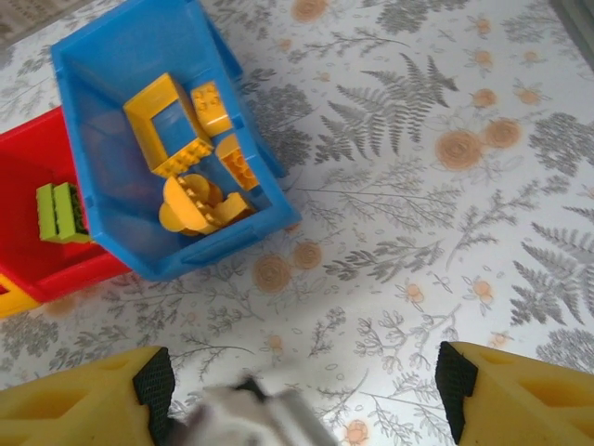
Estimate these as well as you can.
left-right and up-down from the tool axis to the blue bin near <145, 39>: 15.5 centimetres to the left, then 8.6 centimetres up
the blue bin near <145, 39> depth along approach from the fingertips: 33.8 centimetres
